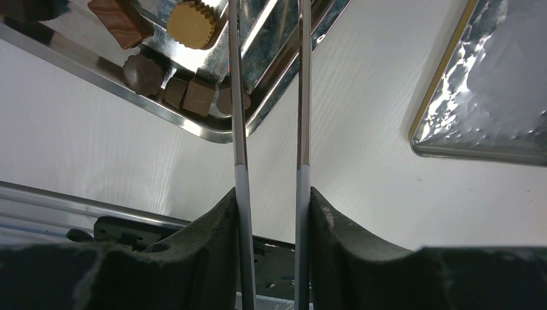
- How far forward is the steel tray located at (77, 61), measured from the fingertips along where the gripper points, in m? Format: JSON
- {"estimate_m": 0.105}
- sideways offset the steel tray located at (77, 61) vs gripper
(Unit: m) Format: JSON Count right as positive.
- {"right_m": -0.146}
